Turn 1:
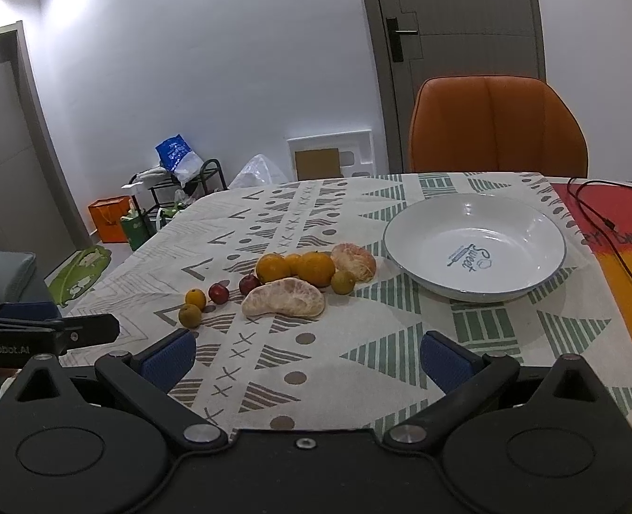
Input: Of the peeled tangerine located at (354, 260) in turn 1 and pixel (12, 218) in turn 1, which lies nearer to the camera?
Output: the peeled tangerine located at (354, 260) in turn 1
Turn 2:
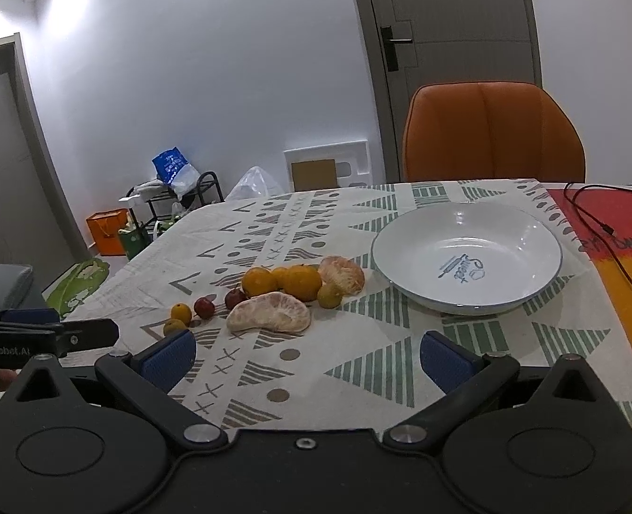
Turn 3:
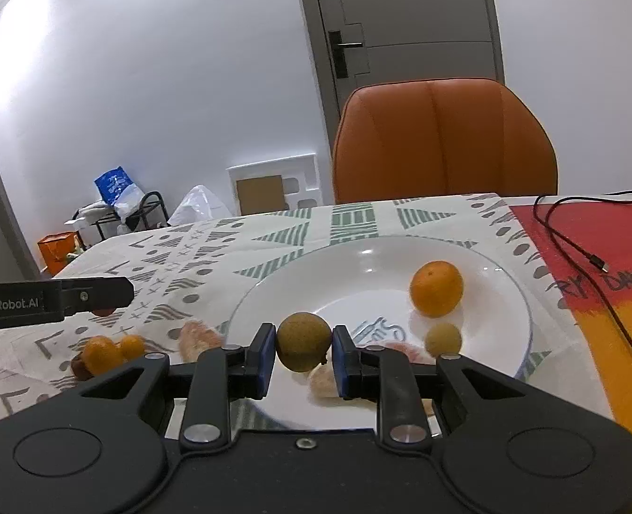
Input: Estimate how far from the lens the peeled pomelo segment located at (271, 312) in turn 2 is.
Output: 35 centimetres
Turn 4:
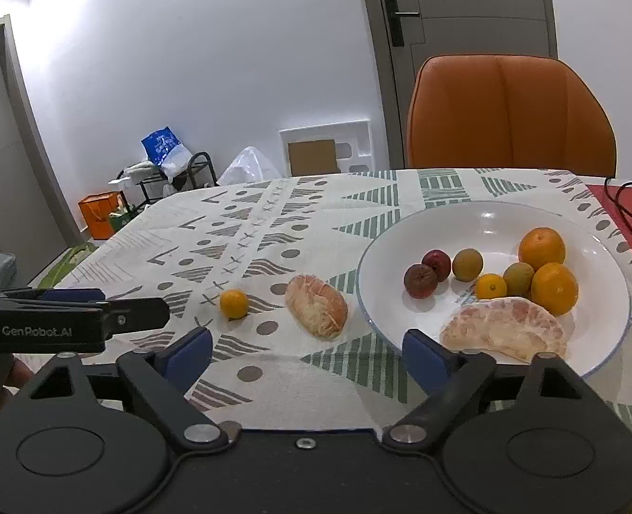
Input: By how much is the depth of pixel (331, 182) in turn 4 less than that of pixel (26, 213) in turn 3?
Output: 155 centimetres
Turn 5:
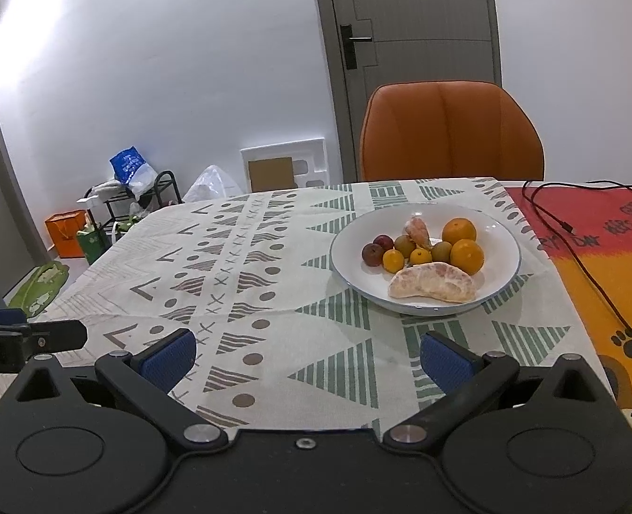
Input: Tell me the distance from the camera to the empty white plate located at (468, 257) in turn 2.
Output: 38 centimetres
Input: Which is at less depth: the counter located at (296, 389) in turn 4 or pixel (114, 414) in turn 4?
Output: pixel (114, 414) in turn 4
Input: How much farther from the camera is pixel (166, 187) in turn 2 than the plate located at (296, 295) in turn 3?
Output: 173 centimetres
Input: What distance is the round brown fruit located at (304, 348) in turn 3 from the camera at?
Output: 13 centimetres
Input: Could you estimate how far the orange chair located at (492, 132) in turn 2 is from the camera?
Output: 75 centimetres
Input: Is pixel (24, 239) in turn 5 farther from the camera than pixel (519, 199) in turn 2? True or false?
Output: true
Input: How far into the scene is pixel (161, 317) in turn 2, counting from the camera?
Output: 40 centimetres
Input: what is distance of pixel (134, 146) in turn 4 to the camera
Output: 199 centimetres
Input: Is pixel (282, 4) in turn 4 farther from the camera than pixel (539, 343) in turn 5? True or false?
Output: true
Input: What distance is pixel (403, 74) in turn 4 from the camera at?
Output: 143 centimetres
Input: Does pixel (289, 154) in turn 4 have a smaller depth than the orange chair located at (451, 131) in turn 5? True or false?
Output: false
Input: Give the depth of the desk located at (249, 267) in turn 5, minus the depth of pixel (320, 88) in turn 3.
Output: -107 centimetres
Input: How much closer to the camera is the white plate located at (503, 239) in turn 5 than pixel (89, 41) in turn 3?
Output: 108 centimetres
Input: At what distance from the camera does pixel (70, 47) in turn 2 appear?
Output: 173 centimetres
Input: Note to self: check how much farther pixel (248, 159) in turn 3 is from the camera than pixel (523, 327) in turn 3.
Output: 154 centimetres
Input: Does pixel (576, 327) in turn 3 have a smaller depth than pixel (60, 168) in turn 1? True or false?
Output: true
